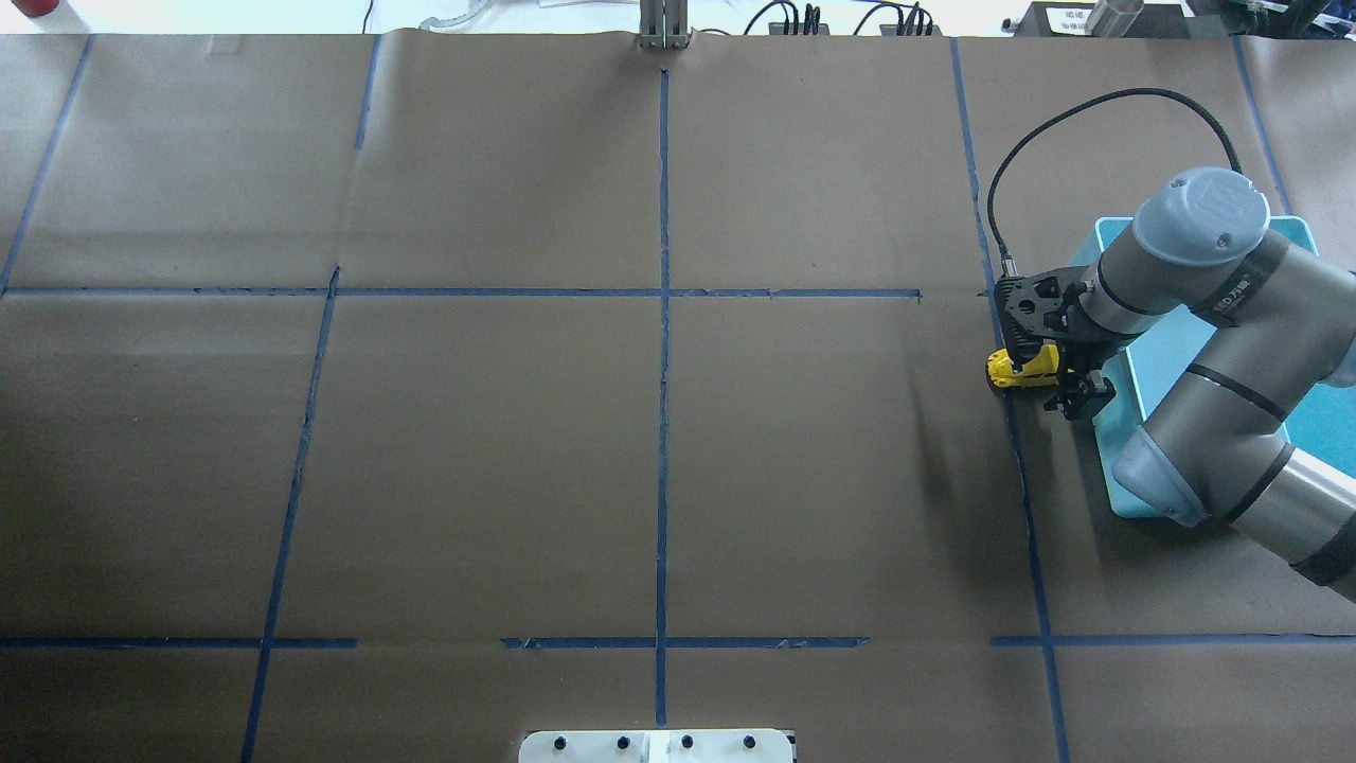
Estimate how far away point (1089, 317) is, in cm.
67.0
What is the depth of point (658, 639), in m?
0.76
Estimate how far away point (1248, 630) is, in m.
0.77
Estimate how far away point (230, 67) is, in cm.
101.9
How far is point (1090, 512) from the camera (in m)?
0.81
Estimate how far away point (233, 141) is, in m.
0.97
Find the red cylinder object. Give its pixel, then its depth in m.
(29, 7), 1.166 m
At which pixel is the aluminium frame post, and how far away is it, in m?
(663, 24), 0.992 m
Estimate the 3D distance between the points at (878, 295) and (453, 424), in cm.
52.3
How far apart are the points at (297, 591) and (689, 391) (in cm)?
46.5
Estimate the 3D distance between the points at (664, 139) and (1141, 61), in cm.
67.4
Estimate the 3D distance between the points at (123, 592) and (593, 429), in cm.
50.9
